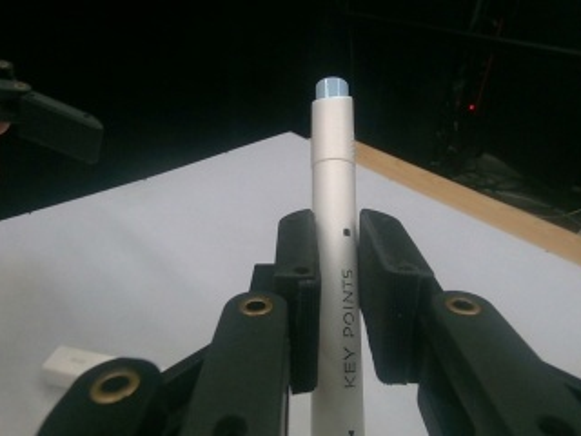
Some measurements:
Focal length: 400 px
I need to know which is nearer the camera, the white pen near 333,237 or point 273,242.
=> white pen near 333,237
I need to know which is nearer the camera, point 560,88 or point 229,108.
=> point 229,108
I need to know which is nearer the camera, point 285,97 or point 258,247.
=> point 258,247
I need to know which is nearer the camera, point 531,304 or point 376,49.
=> point 531,304
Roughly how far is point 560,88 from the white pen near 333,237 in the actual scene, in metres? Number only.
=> 1.931
